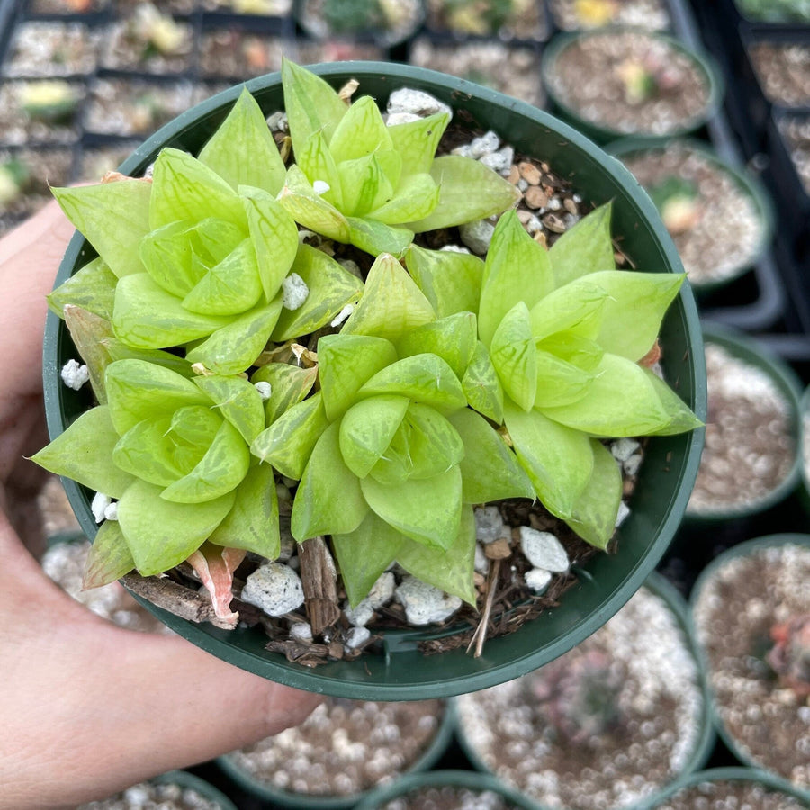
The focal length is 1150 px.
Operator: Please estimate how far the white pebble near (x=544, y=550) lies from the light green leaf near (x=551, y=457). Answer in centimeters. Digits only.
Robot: 2.2
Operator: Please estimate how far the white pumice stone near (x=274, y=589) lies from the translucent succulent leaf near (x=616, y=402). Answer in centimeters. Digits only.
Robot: 6.5
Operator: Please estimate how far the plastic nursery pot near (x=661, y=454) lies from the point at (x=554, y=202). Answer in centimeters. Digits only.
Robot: 5.0
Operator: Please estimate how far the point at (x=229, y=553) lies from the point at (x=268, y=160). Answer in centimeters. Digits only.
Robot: 6.5
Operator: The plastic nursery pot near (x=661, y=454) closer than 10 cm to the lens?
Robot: no
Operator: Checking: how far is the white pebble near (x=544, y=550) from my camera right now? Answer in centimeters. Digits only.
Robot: 19.9
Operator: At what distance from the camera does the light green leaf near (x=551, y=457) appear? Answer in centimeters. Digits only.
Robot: 18.4
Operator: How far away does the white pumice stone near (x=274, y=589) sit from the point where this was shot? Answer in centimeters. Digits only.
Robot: 19.2
